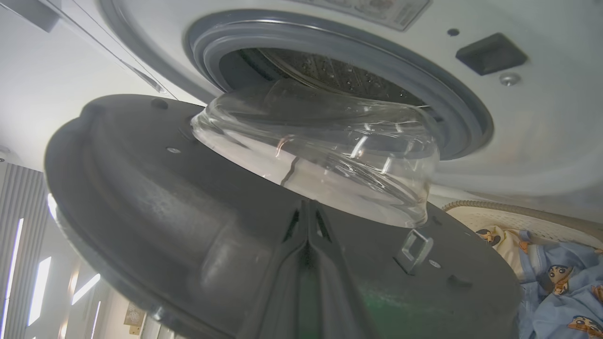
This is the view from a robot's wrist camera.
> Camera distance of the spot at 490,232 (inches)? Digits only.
16.8
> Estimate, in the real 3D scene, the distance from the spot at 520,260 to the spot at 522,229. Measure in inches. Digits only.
2.2
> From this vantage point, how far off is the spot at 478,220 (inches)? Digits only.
16.7
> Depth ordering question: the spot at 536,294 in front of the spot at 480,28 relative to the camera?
No
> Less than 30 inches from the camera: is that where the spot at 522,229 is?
Yes
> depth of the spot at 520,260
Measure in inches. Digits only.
15.1
